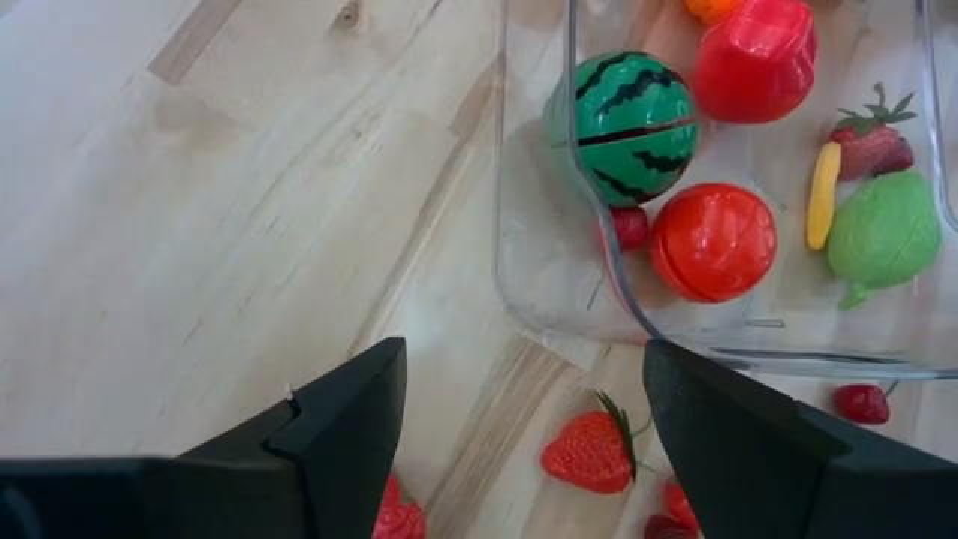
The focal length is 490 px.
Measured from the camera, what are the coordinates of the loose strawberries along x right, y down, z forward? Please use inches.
(1.7, 2.8, 7.7)
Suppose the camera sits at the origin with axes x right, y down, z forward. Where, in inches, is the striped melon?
(2.2, -2.2, 7.2)
